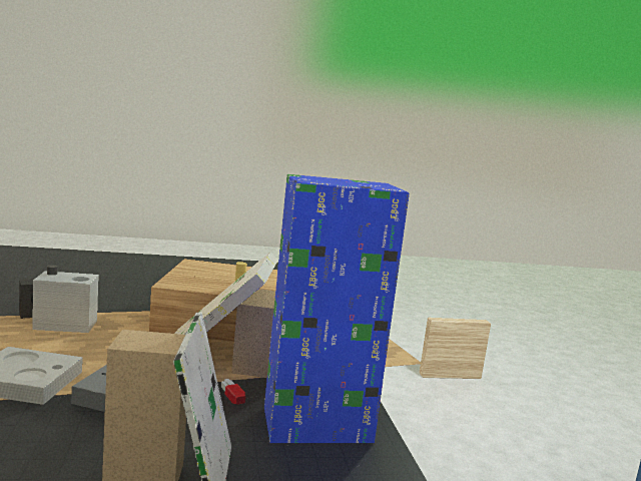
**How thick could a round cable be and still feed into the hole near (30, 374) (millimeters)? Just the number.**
31

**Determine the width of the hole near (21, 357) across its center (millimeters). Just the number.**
36

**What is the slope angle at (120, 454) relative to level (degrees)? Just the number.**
90

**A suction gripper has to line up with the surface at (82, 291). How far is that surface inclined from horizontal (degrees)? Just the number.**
90

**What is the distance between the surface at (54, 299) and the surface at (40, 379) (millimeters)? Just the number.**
184

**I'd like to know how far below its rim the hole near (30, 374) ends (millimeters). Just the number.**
3

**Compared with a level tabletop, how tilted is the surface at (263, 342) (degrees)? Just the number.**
90

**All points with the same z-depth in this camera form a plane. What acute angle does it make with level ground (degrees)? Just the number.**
78

